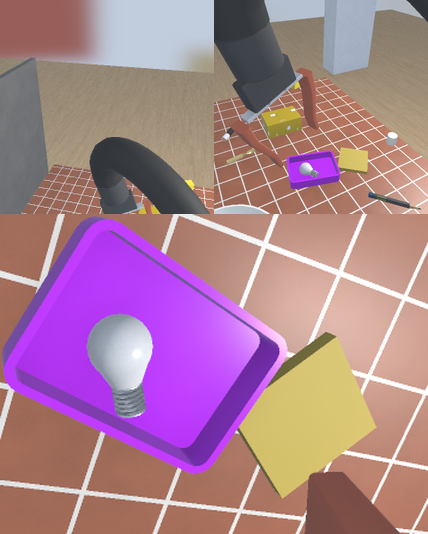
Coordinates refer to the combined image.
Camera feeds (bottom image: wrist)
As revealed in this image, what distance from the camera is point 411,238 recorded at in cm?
26.6

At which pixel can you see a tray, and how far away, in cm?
[187, 356], 23.0 cm

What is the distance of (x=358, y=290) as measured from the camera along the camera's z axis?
26.3cm

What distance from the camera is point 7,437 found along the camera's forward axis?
0.21m

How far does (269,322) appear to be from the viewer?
0.25 metres

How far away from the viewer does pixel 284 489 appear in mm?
278

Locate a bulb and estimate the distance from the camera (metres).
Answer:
(121, 360), 0.187 metres

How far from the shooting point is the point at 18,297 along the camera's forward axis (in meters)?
0.19

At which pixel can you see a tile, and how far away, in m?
(306, 415), 0.266 m

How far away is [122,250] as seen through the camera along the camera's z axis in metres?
0.20

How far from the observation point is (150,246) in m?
0.18
